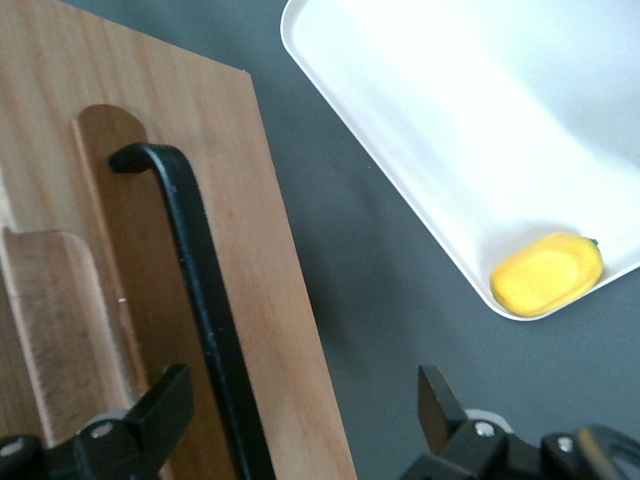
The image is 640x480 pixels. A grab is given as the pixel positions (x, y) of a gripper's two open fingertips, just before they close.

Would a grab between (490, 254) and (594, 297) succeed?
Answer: Yes

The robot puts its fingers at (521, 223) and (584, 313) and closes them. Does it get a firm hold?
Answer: Yes

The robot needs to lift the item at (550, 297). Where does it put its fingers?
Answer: [[519, 231], [570, 311]]

